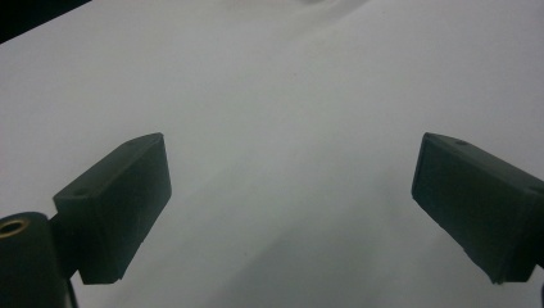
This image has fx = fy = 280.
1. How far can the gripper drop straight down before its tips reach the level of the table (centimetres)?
The drop is 2.5 cm.
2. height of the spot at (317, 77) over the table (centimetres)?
It's 0.0 cm up.
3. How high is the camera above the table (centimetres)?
The camera is at 11.9 cm.
